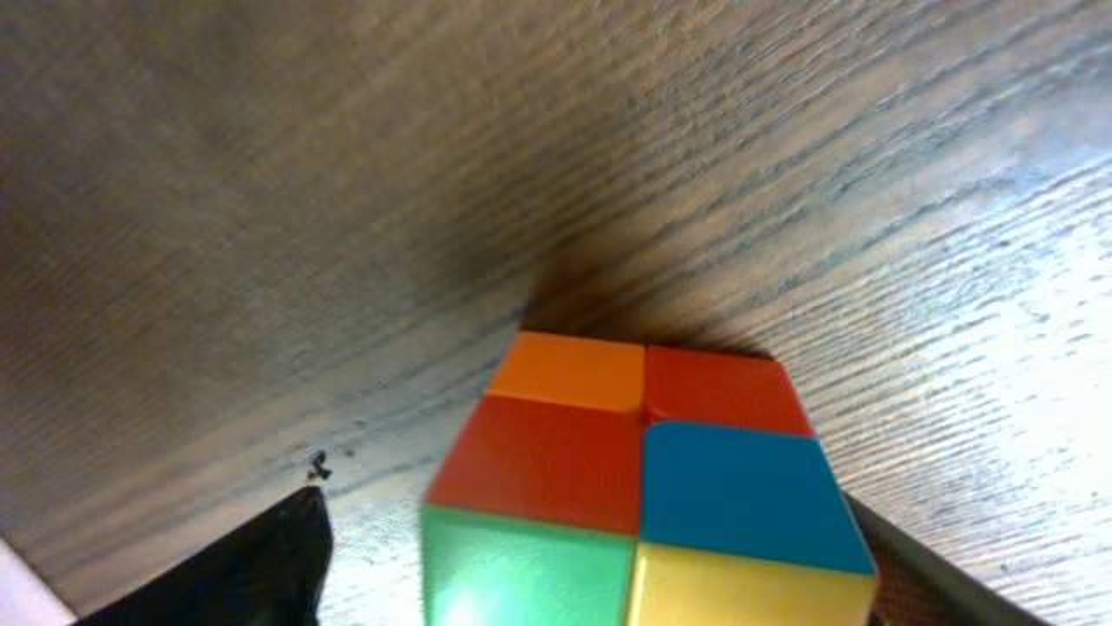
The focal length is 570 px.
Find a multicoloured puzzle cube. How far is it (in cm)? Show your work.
Location: (635, 505)
Opposite edges: (435, 479), (833, 479)
Span in pixels = 833 - 435 = 398 px
Physical span: about 4.9 cm
Distance = focal length * physical span / span in pixels = 570 * 4.9 / 398 = 7.0 cm
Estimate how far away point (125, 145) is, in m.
0.108
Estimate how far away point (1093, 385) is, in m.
0.094
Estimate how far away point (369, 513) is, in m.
0.132
